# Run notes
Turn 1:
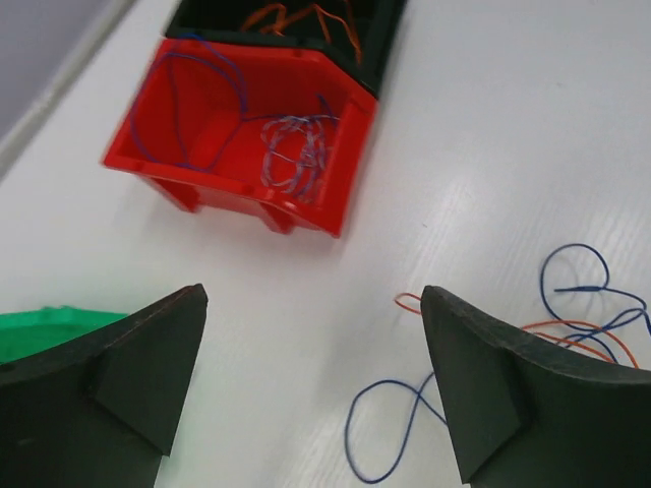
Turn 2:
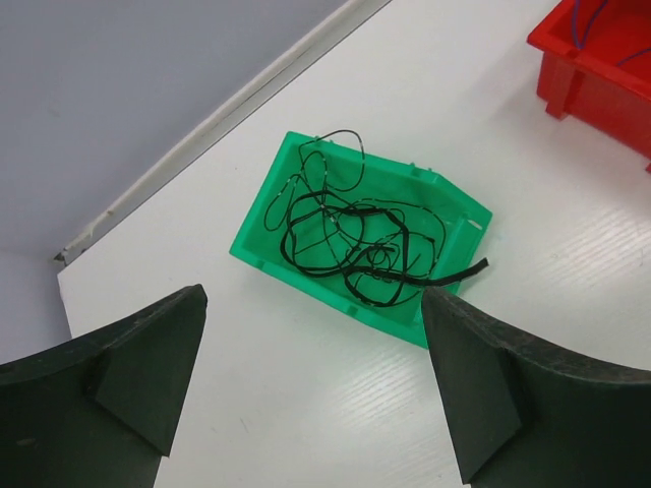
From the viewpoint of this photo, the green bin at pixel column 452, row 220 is 33.2 centimeters away.
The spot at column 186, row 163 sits 51.2 centimeters from the camera.
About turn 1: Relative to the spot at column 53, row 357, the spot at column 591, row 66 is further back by 24.7 centimeters.
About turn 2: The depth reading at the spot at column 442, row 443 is 31.5 centimeters.
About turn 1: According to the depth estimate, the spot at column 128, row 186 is 38.0 centimeters from the camera.
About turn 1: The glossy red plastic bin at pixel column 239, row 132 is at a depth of 36.9 centimeters.
